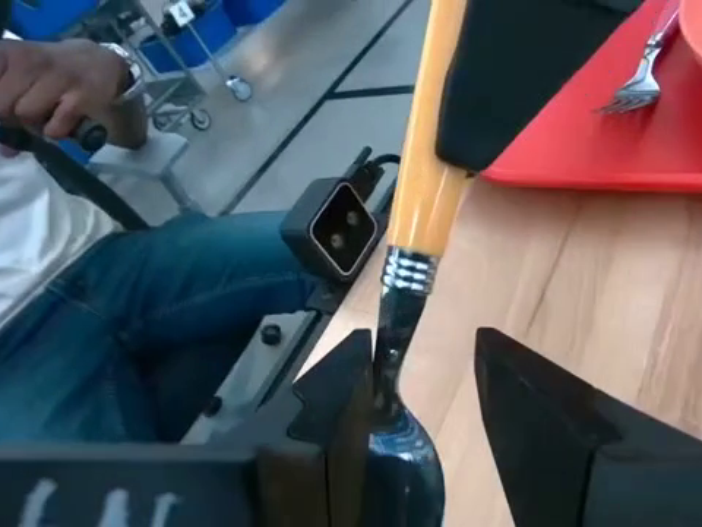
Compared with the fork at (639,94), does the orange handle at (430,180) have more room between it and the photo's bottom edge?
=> No.
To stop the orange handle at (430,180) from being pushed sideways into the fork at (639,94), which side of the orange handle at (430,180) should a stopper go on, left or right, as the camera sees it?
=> Right.
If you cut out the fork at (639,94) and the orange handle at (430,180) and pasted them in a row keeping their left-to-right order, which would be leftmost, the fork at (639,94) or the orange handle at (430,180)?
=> The orange handle.
